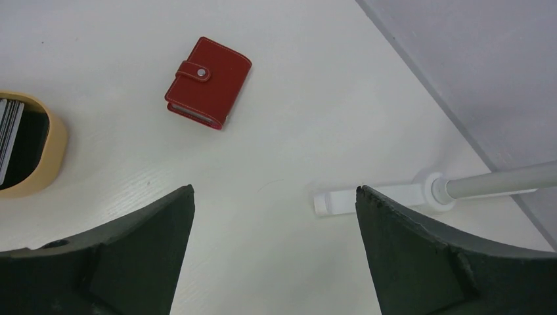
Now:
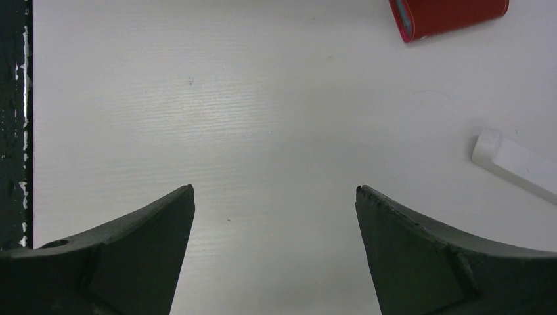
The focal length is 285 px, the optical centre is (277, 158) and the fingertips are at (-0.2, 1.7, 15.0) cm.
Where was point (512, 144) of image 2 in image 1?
[339, 192]
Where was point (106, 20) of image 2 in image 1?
out of view
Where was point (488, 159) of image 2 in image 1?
[327, 212]
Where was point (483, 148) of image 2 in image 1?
[320, 207]
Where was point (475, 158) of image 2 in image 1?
[318, 214]
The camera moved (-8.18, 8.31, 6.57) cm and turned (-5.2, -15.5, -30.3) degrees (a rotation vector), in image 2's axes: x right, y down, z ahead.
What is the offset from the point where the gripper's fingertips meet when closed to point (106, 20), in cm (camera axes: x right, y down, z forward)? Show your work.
Match in image 1: out of view, so can't triangulate
Estimated depth ≈ 27.1 cm
Right of the camera ≈ -16.4 cm
Down from the camera ≈ -13.4 cm
From the fingertips = (right, down, depth) - fingertips = (-16.4, -13.4, 27.1) - (-0.2, 1.7, 15.0) = (-16.2, -15.1, 12.1) cm
Is that point where the fingertips would close? no
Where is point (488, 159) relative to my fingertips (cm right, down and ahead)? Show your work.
Match in image 1: (327, 212)
Lens distortion: small
Without the rotation = (327, 212) rotated by (5.2, 15.5, 30.3) degrees = (376, 229)
Disparity in x = 376 - 488 = -112 px
Pixels from centre = 376 - 277 = 99 px
Depth = (focal length · move right - pixels from centre · move ahead) / disparity = (285 · (-8.18) - 99 · 6.57) / (-112) = (-2331.3 - 650.43) / (-112) = -2981.73 / (-112) = 26.6 cm
Right of the camera ≈ 20.0 cm
Down from the camera ≈ 0.1 cm
From the fingertips = (right, down, depth) - fingertips = (20.0, 0.1, 26.6) - (-0.2, 1.7, 15.0) = (20.2, -1.6, 11.6) cm
Is that point where the fingertips would close? no
